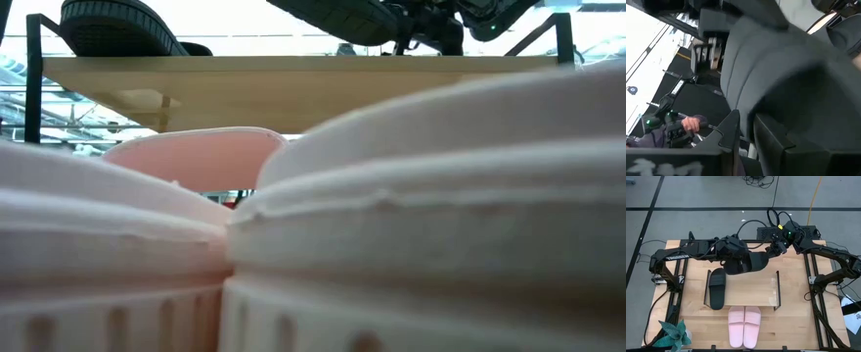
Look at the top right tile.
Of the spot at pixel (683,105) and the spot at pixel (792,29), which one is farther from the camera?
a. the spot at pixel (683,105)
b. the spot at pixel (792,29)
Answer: a.
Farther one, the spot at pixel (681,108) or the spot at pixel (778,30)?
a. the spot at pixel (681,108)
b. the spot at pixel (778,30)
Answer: a.
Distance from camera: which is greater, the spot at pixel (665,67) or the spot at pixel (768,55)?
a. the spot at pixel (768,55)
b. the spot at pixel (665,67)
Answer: b.
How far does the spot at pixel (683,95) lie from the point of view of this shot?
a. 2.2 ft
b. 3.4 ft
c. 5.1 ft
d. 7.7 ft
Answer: d.
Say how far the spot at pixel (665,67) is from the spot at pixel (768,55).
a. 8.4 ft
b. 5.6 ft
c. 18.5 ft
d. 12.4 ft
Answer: a.
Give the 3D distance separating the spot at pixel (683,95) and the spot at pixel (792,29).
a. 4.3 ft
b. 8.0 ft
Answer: b.
